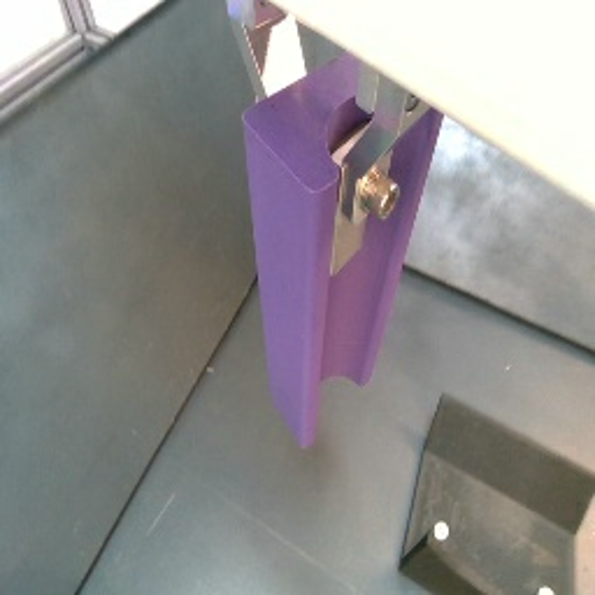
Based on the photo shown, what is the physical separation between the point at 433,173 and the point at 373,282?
0.244m

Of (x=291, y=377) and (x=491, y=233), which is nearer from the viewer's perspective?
(x=291, y=377)

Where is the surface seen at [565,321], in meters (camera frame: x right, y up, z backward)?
(0.276, -0.016, -0.361)

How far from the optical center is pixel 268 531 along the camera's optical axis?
0.289 metres

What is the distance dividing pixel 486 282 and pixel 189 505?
0.333 m

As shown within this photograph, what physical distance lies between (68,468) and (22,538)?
4.0cm

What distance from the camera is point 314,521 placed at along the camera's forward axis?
0.292 meters

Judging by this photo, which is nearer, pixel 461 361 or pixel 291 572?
pixel 291 572

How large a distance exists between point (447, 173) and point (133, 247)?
0.320m

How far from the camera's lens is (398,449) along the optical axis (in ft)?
1.047

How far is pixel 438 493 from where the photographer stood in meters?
0.295

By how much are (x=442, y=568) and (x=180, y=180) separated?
318mm

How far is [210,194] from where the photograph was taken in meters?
0.371

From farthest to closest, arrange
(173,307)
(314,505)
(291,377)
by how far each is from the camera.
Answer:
(173,307), (314,505), (291,377)

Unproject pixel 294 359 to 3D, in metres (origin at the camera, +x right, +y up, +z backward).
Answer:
(0.002, -0.023, -0.187)

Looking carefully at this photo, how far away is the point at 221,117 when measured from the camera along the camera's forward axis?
0.389 m

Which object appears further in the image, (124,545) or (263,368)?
(263,368)

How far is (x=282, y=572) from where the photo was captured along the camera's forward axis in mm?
275

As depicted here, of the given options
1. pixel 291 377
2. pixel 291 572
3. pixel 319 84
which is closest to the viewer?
pixel 319 84

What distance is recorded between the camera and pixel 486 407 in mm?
337

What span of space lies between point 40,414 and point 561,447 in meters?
0.425

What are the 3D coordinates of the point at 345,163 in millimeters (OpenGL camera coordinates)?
(19, 35, -125)

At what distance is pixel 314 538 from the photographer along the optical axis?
0.287 metres
